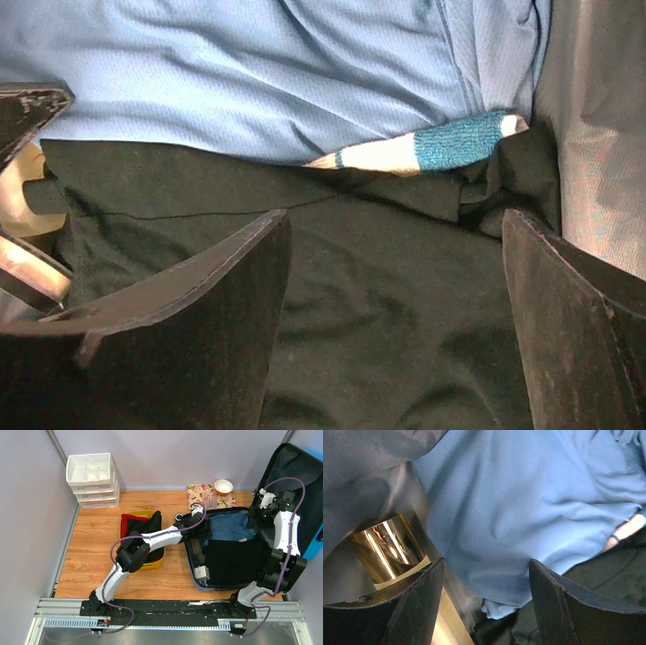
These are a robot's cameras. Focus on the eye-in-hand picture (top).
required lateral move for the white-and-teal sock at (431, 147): right
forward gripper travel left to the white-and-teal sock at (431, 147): 7.7 cm
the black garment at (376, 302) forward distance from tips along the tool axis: 3.2 cm
